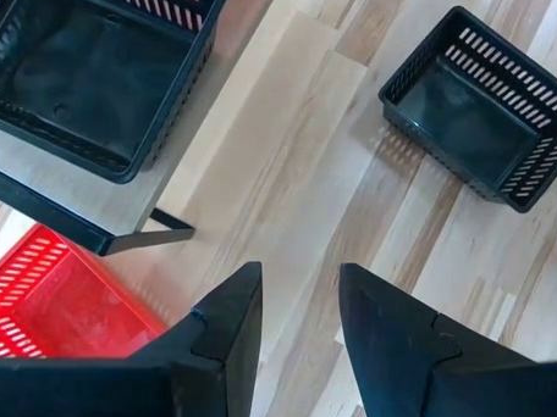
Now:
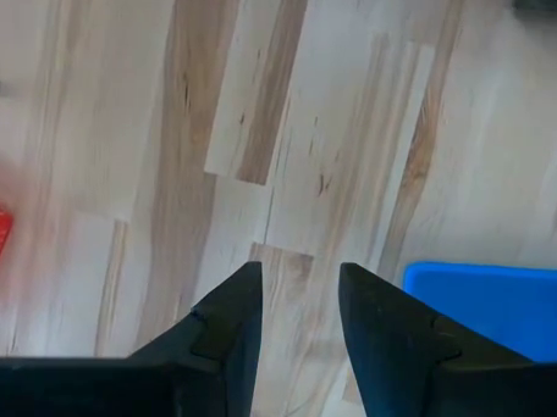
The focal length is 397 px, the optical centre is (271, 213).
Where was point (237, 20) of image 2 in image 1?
[386, 237]
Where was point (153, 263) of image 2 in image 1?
[274, 400]
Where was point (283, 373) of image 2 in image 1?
out of view
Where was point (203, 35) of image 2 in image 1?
[359, 241]
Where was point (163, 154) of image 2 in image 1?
[307, 316]
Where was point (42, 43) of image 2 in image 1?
[239, 211]
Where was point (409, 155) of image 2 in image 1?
hidden
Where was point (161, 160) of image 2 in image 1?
[304, 321]
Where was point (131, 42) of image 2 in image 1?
[306, 230]
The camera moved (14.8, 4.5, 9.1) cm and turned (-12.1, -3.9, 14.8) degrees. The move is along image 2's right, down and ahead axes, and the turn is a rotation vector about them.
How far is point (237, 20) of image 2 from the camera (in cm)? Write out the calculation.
Same point in image 1: (386, 237)
Lens distortion: small
Without the rotation = (386, 237) rotated by (12.1, 3.9, -14.8) degrees = (409, 118)
Disparity in x = 409 - 237 = 172 px
Pixels from centre = 409 - 271 = 138 px
Depth = (focal length * move right - pixels from centre * move ahead) / disparity = (397 * 14.8 - 138 * 9.1) / 172 = (5875.6 - 1255.8) / 172 = 4619.8 / 172 = 26.9 cm
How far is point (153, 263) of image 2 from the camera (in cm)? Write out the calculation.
Same point in image 1: (274, 400)
Lens distortion: small
Without the rotation = (274, 400) rotated by (12.1, 3.9, -14.8) degrees = (334, 297)
Disparity in x = 334 - 153 = 181 px
Pixels from centre = 334 - 271 = 63 px
Depth = (focal length * move right - pixels from centre * move ahead) / disparity = (397 * 14.8 - 63 * 9.1) / 181 = (5875.6 - 573.3) / 181 = 5302.3 / 181 = 29.3 cm
